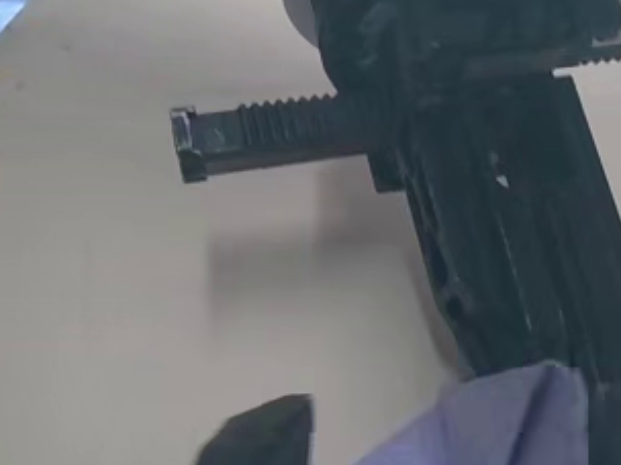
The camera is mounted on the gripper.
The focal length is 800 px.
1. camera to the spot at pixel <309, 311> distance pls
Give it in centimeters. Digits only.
17.6
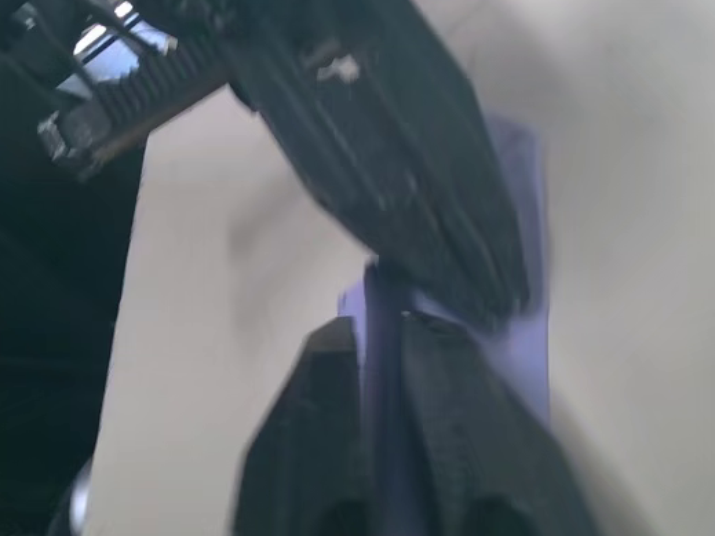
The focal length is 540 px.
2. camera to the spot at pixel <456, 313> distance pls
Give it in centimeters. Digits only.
10.0
